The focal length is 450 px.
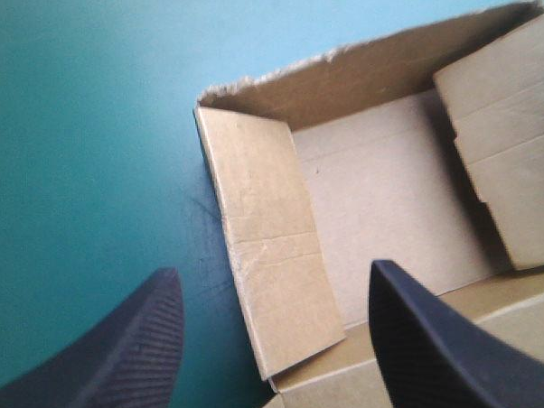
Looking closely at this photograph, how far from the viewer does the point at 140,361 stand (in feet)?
0.29

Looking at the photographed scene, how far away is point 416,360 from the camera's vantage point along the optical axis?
0.290 ft

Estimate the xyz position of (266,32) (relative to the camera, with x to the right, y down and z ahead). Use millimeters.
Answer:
(-6, -167, 426)

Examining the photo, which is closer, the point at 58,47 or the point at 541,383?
the point at 541,383

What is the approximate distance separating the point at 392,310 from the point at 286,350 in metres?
0.17

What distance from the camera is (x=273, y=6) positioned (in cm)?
43.1

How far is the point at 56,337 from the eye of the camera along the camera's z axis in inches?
14.31

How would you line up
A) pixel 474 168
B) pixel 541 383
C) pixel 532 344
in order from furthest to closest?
pixel 474 168, pixel 532 344, pixel 541 383

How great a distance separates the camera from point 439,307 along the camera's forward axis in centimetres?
9.2

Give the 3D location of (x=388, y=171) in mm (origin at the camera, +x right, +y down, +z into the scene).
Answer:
(106, -30, 409)

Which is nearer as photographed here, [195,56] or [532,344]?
[532,344]

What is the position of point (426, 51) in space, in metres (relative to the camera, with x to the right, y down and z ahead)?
(0.110, -0.109, 0.315)

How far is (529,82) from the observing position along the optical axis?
11.71 inches

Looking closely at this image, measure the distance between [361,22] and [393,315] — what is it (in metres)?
0.40

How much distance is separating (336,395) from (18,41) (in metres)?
0.40

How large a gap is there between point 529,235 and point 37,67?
426 mm

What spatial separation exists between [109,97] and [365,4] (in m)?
0.26

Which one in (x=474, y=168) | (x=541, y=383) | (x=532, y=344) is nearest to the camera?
(x=541, y=383)

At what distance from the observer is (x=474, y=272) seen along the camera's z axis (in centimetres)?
39.4

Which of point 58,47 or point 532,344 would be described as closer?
point 532,344

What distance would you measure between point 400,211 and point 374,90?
0.11m

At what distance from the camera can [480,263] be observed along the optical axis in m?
0.39

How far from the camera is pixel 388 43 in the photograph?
0.28m
